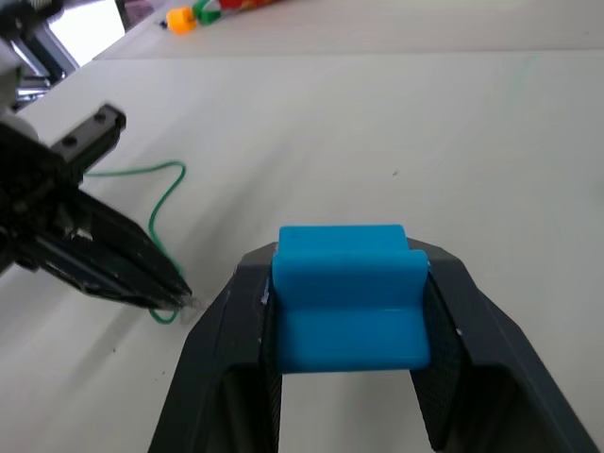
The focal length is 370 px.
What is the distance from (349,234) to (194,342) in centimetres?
4.1

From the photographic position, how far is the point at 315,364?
69 millimetres

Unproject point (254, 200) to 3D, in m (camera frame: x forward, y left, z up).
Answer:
(0.274, 0.035, 0.017)

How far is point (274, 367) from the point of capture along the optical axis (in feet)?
0.213

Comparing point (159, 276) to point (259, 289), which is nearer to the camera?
point (259, 289)

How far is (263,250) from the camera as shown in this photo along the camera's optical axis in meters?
0.085

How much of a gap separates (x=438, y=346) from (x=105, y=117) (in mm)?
169

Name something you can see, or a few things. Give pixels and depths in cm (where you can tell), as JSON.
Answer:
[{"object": "lace", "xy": [161, 201]}, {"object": "light blue block", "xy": [347, 292], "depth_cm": 7.3}]

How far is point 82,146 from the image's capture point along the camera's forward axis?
158 millimetres

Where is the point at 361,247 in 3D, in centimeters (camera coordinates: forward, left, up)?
(8.0, -1.3, -0.5)

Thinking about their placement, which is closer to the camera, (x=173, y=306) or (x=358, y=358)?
(x=358, y=358)

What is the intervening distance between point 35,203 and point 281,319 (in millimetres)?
128

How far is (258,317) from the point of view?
0.064 m

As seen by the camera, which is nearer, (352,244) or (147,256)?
(352,244)

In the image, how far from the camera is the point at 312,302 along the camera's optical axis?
73mm

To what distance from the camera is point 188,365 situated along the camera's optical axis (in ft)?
0.198

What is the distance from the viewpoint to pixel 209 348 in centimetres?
6.1
